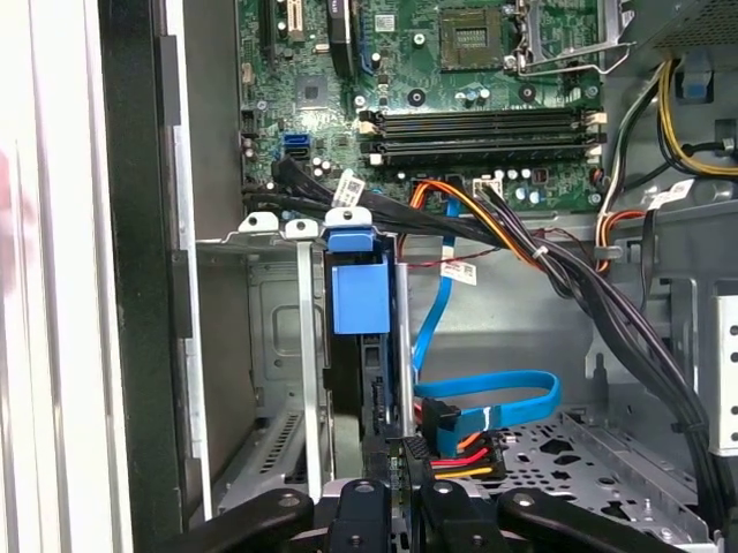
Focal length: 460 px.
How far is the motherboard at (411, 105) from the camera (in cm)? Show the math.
True size ≈ 24.5 cm
Edge pixels: (242, 105), (600, 105)
Size in the image = 600 - 242 = 358 px
Distance = focal length · true size / size in the image = 460 · 24.5 / 358 = 31.5 cm
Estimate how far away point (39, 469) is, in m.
0.34
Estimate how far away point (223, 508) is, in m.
0.19
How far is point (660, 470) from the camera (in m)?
0.25
